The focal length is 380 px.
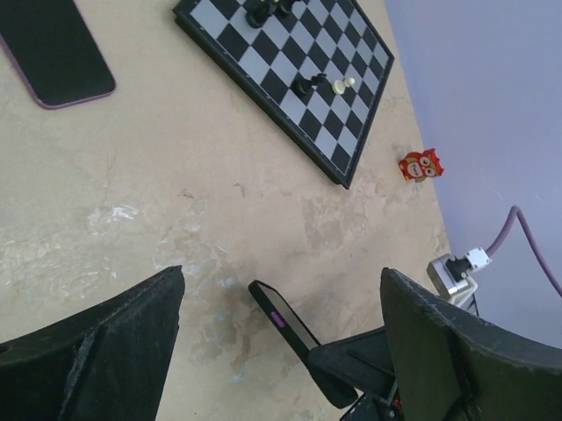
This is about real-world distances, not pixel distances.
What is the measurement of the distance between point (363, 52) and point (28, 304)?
57.7cm

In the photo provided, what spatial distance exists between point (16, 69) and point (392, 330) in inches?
13.95

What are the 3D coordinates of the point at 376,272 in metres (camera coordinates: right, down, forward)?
(0.154, 0.100, 0.598)

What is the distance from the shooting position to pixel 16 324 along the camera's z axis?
29.5 cm

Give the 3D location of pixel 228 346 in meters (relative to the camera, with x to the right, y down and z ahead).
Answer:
(-0.056, 0.147, 0.409)

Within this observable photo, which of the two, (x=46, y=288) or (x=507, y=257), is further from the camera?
(x=507, y=257)

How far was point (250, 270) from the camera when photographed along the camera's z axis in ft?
1.447

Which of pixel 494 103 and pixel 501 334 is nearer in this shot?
pixel 501 334

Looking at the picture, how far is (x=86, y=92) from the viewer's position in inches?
13.60

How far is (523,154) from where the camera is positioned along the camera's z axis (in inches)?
25.86

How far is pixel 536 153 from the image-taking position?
643mm

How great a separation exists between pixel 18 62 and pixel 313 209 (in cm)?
35.2

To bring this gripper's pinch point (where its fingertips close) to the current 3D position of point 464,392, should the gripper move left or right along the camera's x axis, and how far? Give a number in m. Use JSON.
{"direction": "right", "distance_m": 0.036}

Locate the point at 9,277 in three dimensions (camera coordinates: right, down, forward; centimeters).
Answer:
(-20.6, 5.1, 29.6)

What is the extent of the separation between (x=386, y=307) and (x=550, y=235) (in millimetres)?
697

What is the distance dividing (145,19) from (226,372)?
1.248 ft

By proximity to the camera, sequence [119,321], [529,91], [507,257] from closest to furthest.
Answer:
1. [119,321]
2. [529,91]
3. [507,257]

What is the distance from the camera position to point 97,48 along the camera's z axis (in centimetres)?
35.6

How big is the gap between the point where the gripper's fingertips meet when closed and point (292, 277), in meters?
0.339

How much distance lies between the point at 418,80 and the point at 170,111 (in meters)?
0.555

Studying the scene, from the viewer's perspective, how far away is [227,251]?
424mm

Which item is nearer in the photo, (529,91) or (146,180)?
(146,180)

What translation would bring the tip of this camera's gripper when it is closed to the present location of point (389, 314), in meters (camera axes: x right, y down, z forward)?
(0.038, 0.011, -0.018)

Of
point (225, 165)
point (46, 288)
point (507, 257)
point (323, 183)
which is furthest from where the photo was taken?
point (507, 257)

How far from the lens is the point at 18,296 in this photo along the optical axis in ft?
0.978

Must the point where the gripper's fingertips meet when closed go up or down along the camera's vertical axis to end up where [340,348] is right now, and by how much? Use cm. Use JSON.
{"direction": "down", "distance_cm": 9.7}

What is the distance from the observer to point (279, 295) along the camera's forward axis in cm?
43.3
